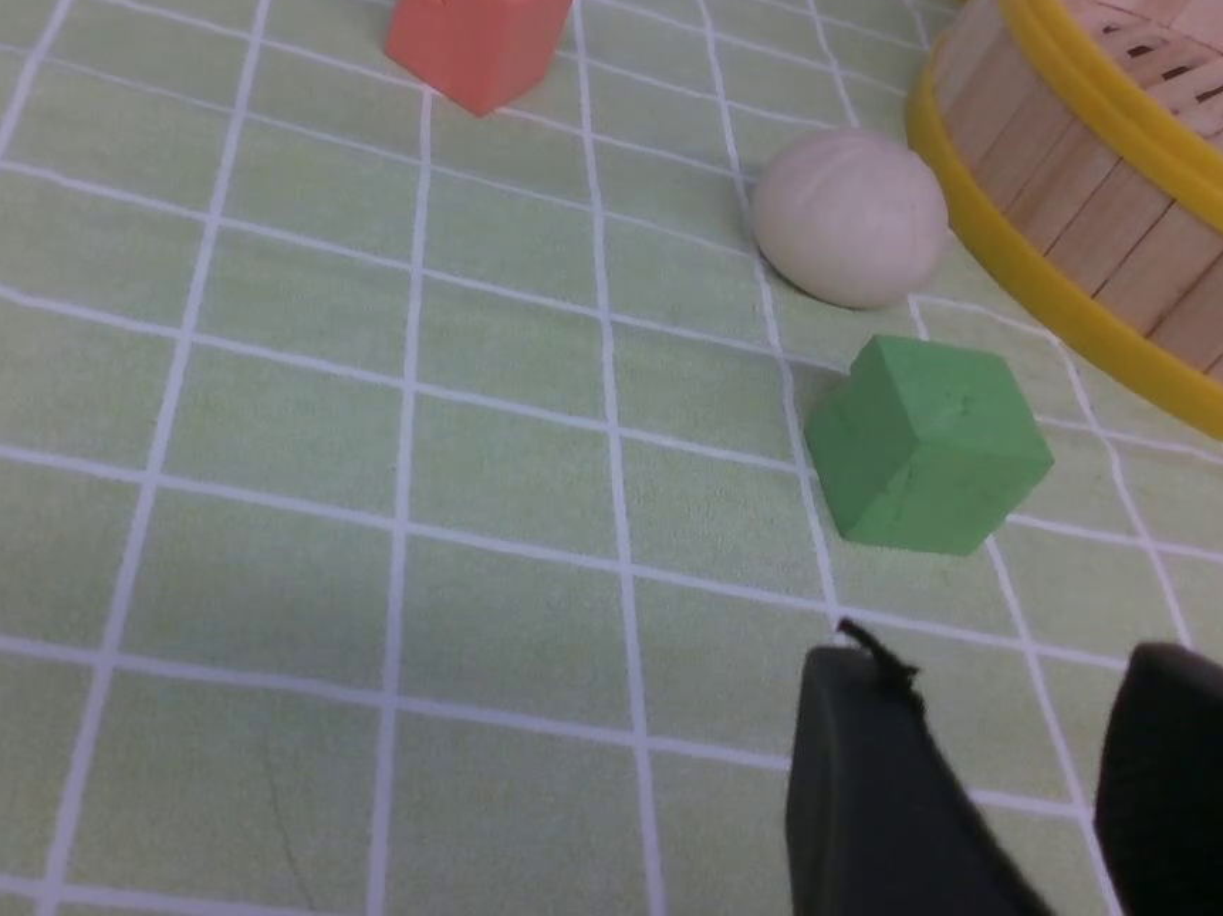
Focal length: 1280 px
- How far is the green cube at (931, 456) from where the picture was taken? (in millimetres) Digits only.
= 278
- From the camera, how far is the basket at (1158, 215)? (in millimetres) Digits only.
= 347
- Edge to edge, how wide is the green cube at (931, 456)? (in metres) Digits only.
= 0.056
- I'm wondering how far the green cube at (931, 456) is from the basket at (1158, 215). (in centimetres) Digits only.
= 12.5
